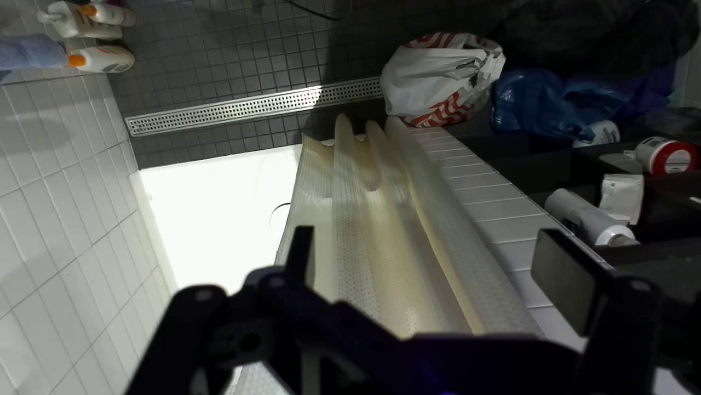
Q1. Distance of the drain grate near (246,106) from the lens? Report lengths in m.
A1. The camera is 1.45 meters from the drain grate near (246,106).

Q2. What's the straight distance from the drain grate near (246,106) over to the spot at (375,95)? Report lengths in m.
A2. Somewhere around 0.47 meters.

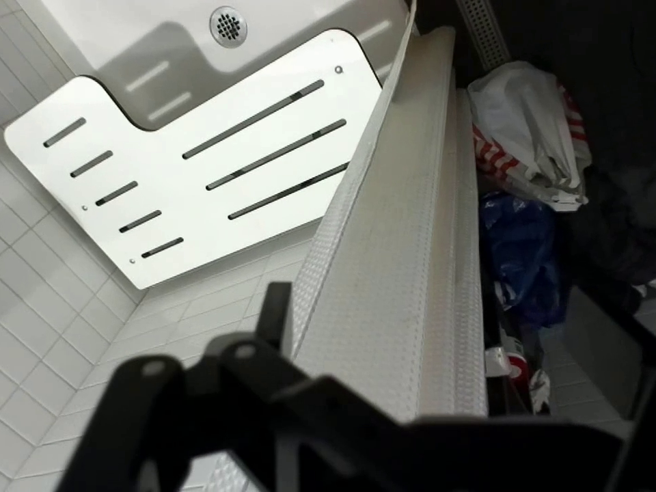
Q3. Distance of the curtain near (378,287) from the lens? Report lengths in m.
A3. The camera is 0.48 meters from the curtain near (378,287).

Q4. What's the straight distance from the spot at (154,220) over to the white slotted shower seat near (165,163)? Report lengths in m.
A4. Somewhere around 0.19 meters.

